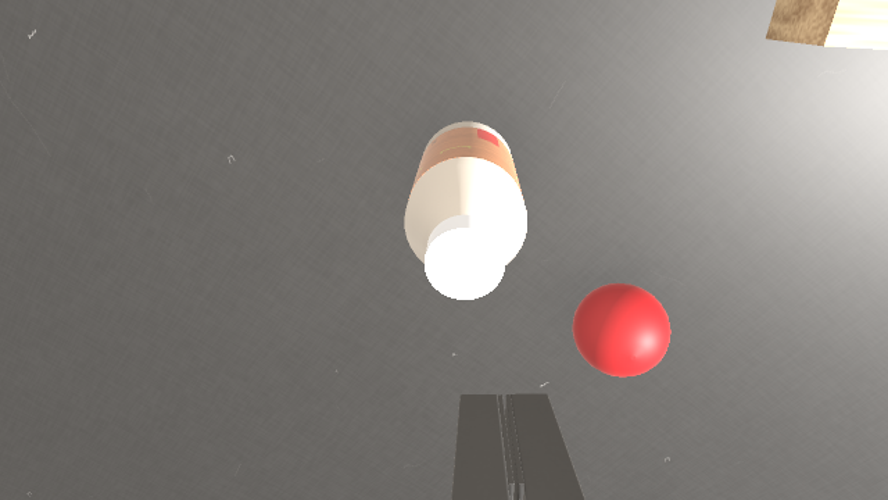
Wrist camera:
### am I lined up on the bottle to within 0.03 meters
yes

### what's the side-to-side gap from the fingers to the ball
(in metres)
right 0.084

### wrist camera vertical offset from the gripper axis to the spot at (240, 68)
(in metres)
up 0.055

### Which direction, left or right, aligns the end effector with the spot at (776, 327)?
right

